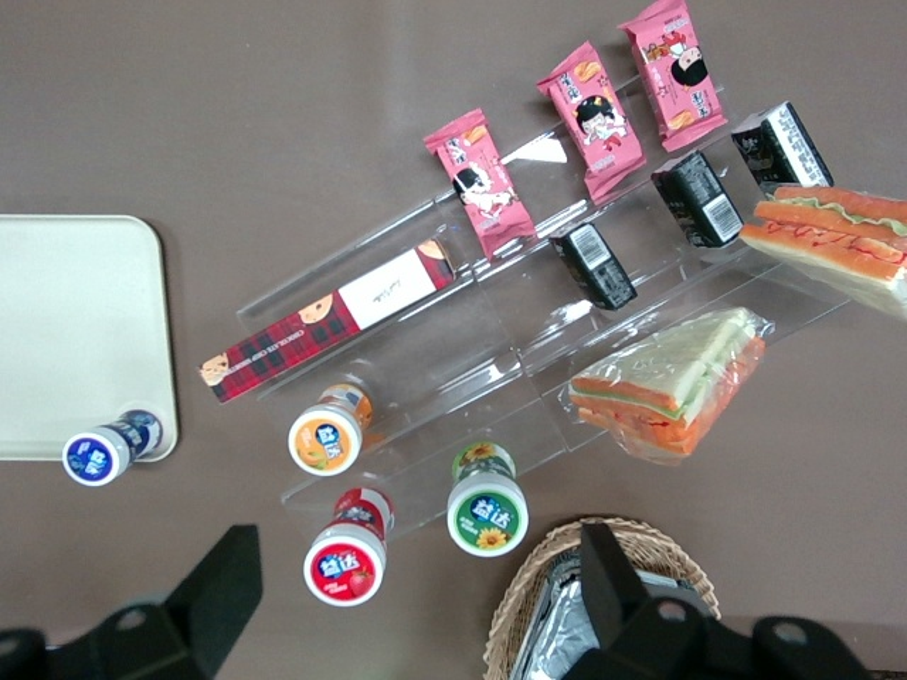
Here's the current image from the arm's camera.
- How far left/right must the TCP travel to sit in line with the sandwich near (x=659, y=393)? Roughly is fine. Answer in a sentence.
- With respect to the gripper tips, the lateral displacement of the sandwich near (x=659, y=393) is 5 inches right.
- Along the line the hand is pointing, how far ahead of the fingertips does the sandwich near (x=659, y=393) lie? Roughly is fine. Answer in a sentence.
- Looking down the gripper's axis, the fingertips are behind the sandwich near (x=659, y=393) by 7 inches.
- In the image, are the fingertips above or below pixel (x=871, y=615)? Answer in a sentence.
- The fingertips appear above pixel (x=871, y=615) in the image.
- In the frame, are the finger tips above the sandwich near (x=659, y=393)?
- No.
